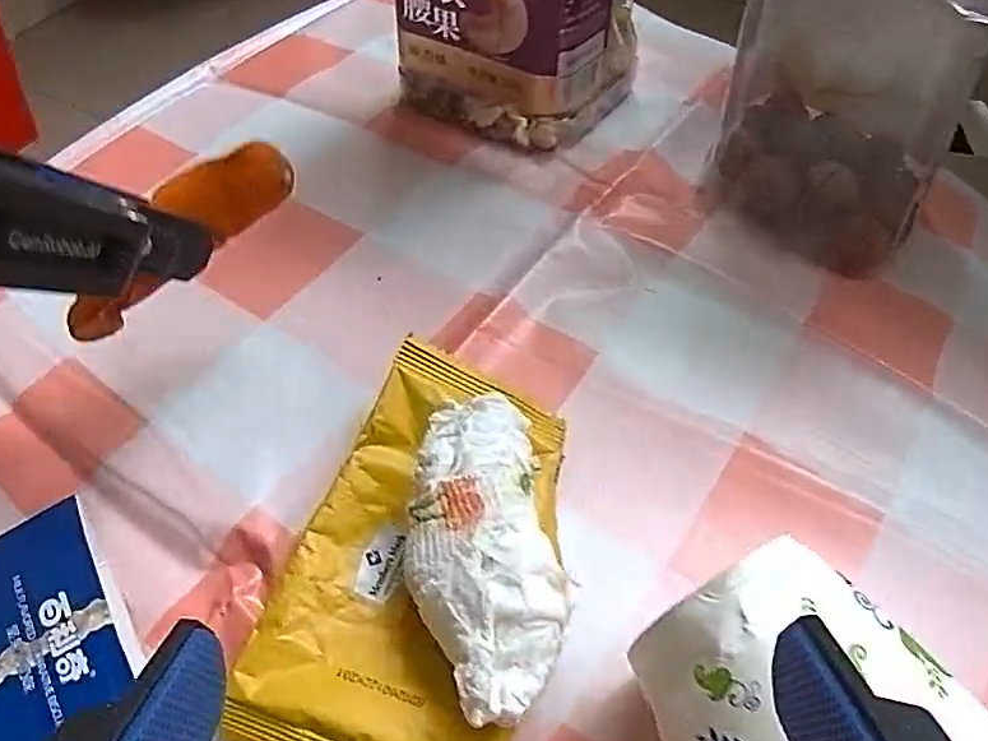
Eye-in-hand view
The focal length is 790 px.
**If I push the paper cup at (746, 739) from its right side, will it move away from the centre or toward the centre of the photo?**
toward the centre

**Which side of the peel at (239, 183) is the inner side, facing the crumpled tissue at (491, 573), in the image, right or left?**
right

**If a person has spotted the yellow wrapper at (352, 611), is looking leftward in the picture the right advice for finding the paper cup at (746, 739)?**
no

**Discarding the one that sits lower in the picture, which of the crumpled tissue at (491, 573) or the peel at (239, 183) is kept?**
the peel

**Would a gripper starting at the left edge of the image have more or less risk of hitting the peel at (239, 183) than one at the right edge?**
more

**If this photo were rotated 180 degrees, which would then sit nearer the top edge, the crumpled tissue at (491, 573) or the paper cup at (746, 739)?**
the paper cup

